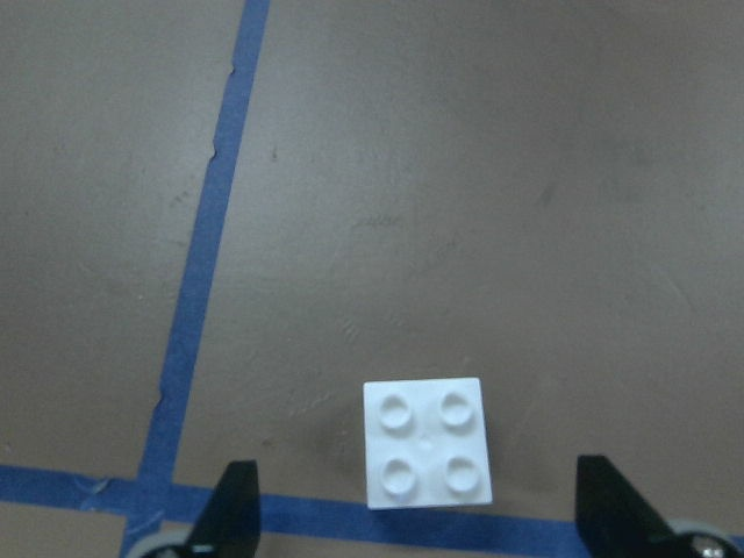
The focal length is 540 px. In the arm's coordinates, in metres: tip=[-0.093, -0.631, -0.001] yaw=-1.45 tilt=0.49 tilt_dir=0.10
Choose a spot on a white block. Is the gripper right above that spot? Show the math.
White block: pixel (424, 424)
Going straight down, the gripper lands at: (414, 473)
Offset right in the image ≈ 0.001 m
Offset up in the image ≈ 0.011 m
Image right, in the arm's axes = (cos(yaw), sin(yaw)) = (cos(-1.45), sin(-1.45)) = (0.121, -0.993)
Image up, in the arm's axes = (-sin(yaw), cos(yaw)) = (0.993, 0.121)
Move = offset right × image right + offset up × image up = 0.001 × (0.121, -0.993) + 0.011 × (0.993, 0.121) = (0.011, 0.000) m
New position = tip + move = (-0.093, -0.631) + (0.011, 0.000) = (-0.082, -0.631) m
Distance to move = √(0.011² + 0.000²) = 0.011 m
Lined up (within 0.02 m)? 0.011 < 0.02, so yes
